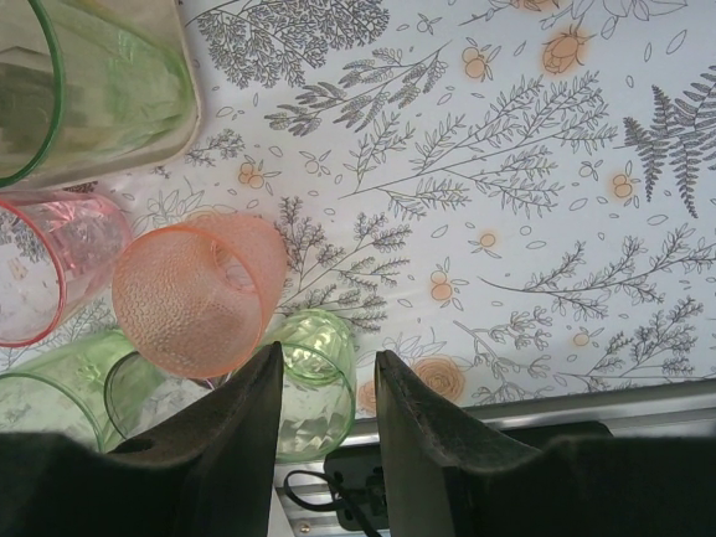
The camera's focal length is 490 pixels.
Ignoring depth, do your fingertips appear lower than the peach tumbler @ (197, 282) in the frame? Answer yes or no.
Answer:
Yes.
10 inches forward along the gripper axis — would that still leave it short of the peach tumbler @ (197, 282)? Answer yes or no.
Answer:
No.
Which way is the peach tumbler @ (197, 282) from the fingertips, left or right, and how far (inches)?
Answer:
Probably 3.3 inches to the left.
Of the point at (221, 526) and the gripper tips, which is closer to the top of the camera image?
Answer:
The gripper tips are closer to the top edge than the point at (221, 526).
